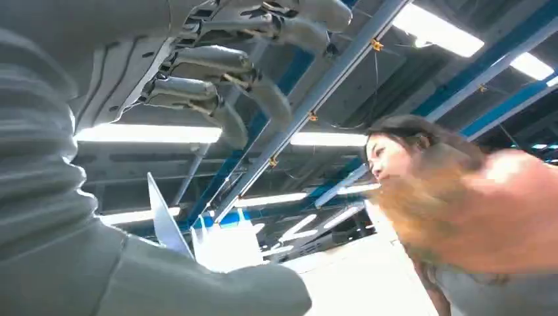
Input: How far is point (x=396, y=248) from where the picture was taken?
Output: Point (x=396, y=248) sits 36.9 cm from the camera.
